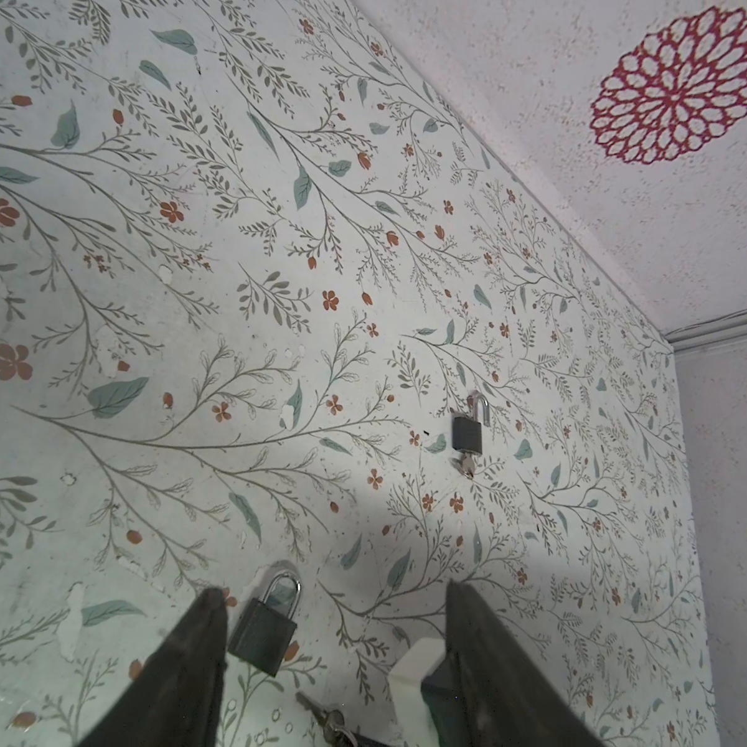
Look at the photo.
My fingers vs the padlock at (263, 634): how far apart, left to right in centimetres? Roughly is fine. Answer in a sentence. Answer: That's 4 cm left.
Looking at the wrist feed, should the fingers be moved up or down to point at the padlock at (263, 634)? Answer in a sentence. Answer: Go down to aim at the padlock at (263, 634).
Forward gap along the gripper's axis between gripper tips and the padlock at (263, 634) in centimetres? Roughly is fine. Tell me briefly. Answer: Close to 9 cm.
